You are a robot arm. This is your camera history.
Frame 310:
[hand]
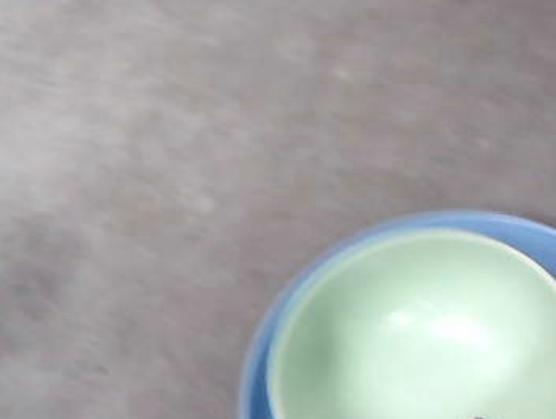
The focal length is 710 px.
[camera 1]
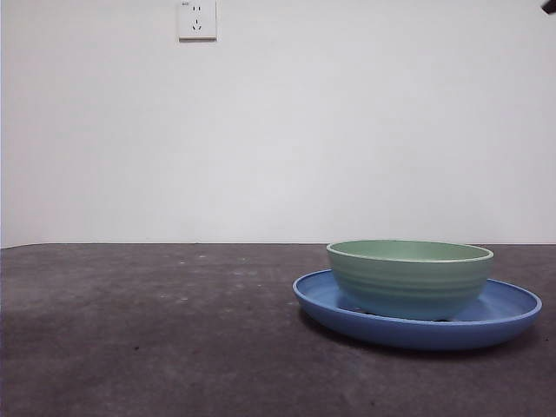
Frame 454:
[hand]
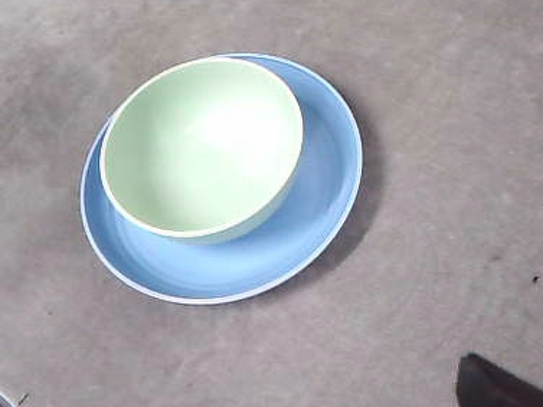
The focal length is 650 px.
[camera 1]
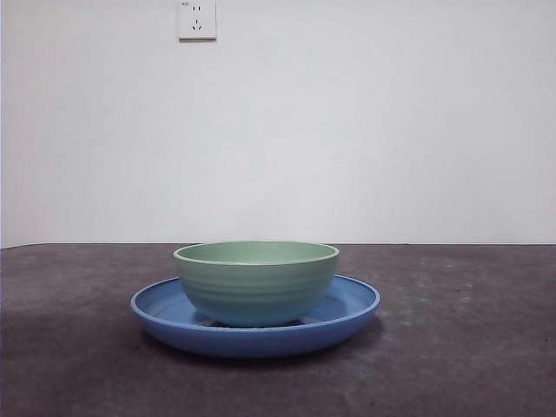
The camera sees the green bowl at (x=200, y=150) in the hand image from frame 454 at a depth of 18.7 inches.
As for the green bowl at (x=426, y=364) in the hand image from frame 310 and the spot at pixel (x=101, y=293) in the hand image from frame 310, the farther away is the spot at pixel (x=101, y=293) in the hand image from frame 310.
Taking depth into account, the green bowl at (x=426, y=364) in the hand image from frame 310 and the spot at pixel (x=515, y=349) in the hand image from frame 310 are 1.7 inches apart.
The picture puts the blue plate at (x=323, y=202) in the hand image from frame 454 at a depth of 17.3 inches.
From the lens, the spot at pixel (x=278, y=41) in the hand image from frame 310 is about 22.8 inches away.
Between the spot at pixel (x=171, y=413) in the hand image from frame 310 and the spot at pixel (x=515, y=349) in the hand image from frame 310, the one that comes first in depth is the spot at pixel (x=515, y=349) in the hand image from frame 310.
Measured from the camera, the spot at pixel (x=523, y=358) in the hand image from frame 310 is 14.1 inches away.
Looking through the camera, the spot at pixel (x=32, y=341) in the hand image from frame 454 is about 17.2 inches away.
